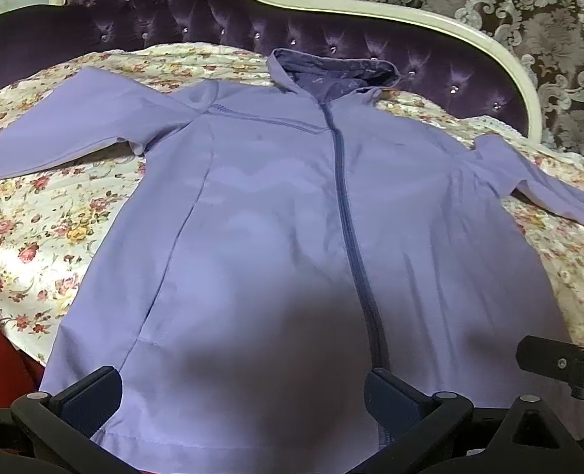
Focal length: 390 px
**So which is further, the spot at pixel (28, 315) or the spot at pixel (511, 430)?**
The spot at pixel (28, 315) is deeper.

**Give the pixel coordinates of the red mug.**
This photo doesn't show any red mug.

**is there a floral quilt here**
Yes.

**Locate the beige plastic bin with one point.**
I'd need a view that shows the beige plastic bin, and this one doesn't.

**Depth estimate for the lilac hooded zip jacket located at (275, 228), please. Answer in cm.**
Looks like 32.7 cm.

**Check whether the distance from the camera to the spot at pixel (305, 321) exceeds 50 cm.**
No.

